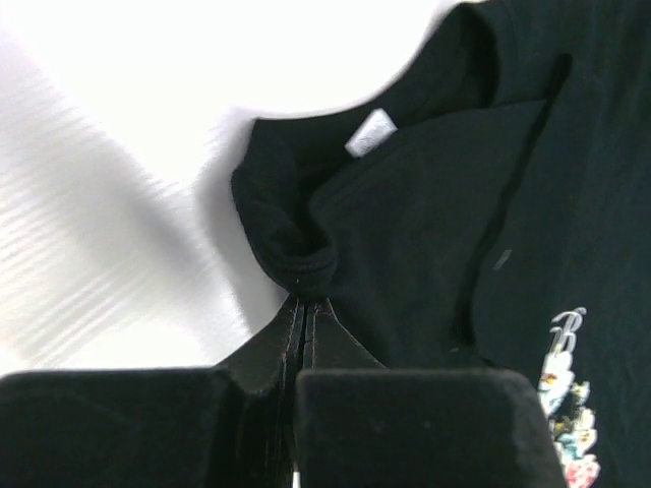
The estimated depth of the white label from the camera is 7 inches.
Measured from the camera, the black t-shirt is 9 inches away.
